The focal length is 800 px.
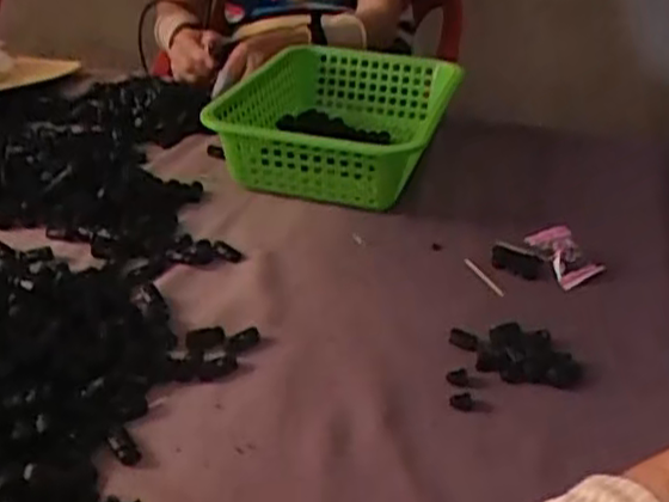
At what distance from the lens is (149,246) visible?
2.239ft

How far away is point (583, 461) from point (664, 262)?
286mm

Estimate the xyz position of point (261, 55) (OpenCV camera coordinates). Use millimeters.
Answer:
(-86, -229, 943)

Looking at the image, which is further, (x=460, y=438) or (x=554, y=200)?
(x=554, y=200)

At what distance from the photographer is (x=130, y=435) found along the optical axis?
49.5cm

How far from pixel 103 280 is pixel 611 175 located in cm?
65.8

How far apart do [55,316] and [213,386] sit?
12.0 cm

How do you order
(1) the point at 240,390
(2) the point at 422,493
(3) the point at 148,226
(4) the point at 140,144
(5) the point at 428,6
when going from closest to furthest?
(2) the point at 422,493 → (1) the point at 240,390 → (3) the point at 148,226 → (4) the point at 140,144 → (5) the point at 428,6

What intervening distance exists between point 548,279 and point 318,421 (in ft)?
0.922

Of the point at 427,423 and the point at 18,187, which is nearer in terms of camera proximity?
the point at 427,423

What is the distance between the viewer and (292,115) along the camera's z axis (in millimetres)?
976

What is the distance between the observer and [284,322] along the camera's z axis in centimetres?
61.0

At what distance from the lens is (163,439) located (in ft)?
1.635

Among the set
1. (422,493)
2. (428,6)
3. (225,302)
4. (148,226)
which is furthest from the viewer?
(428,6)

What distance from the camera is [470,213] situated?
81.7cm

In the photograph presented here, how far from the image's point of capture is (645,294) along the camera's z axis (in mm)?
666

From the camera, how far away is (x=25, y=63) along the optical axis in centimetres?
106.9

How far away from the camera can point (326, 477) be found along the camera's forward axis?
1.565 ft

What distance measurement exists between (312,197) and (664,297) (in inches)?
13.22

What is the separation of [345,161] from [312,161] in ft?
0.111

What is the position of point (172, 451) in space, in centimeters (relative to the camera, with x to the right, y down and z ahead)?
(-9.9, 12.2, 49.1)

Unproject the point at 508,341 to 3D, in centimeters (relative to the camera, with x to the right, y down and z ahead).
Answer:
(12.9, 6.7, 59.6)

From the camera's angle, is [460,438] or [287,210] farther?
[287,210]
